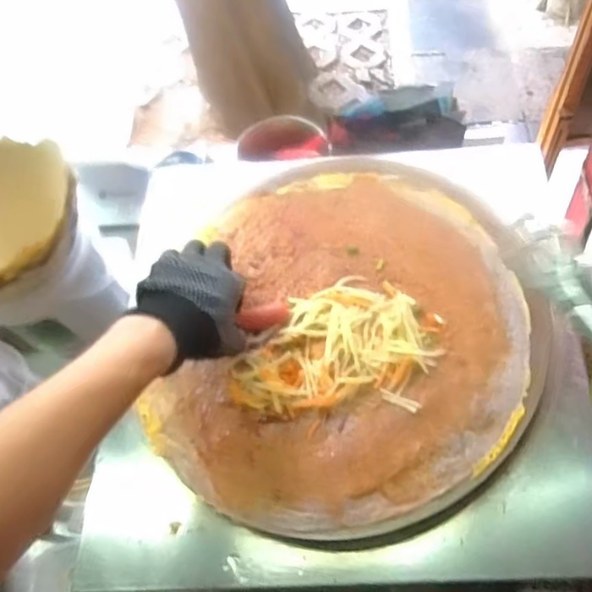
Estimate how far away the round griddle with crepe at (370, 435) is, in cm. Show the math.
Edge pixels: (136, 404), (539, 404)
Real size ≈ 38.5 cm
Size in the image = 539 - 136 = 403 px
Focal length ≈ 600 px
Distance = focal length · real size / size in the image = 600 · 38.5 / 403 = 57.3 cm
